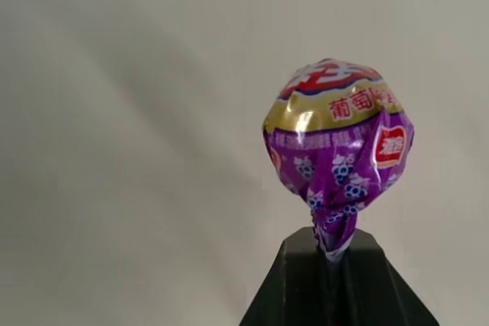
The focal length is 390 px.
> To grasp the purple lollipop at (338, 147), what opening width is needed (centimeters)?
about 2.7 cm
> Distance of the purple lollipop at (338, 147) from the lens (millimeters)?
about 70 mm
